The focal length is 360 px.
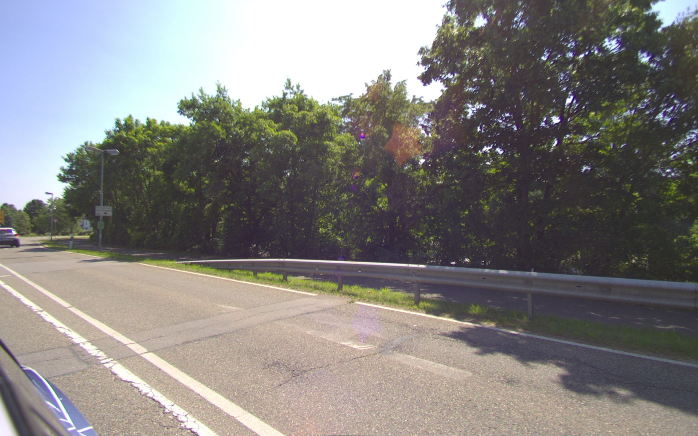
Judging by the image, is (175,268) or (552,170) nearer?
(552,170)

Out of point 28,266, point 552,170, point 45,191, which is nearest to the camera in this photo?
point 552,170

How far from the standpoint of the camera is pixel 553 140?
390 inches

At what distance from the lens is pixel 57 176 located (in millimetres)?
36152

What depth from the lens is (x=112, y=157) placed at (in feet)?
91.2

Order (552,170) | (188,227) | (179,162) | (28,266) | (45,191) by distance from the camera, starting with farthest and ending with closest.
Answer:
(45,191) > (188,227) > (179,162) > (28,266) > (552,170)

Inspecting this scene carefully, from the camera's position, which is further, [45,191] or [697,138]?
[45,191]

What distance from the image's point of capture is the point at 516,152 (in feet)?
38.0

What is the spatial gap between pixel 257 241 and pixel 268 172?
14.6 ft

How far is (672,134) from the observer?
7.44 meters

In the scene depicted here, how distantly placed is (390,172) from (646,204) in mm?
7349

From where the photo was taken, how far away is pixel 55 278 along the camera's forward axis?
9.93 meters

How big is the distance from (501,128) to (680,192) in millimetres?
5006

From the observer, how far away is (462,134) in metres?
12.2

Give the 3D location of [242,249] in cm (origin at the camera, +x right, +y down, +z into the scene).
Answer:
(-573, 181, 2047)

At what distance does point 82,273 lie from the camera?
431 inches

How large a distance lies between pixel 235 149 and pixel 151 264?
836 cm

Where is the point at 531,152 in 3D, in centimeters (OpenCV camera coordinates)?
(542, -181, 1046)

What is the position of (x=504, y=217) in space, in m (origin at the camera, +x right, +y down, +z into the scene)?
(4.78, 0.03, 10.81)

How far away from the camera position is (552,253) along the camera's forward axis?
404 inches

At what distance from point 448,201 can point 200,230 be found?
1789cm

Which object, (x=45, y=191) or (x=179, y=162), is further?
(x=45, y=191)

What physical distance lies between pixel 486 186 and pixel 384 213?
15.1 ft
